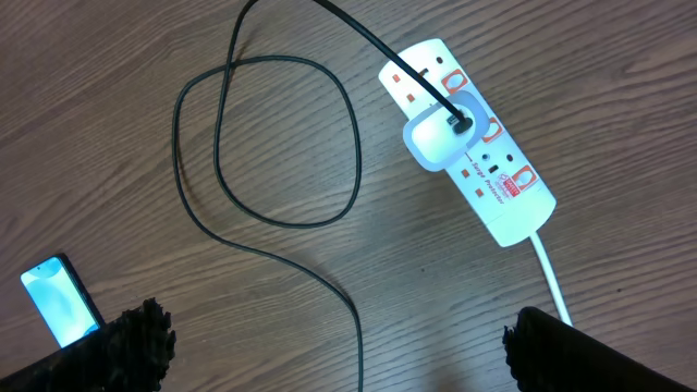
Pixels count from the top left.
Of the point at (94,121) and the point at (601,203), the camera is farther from the point at (94,121).
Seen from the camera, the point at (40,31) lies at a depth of 40 centimetres.
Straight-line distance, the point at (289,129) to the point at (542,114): 25 centimetres.
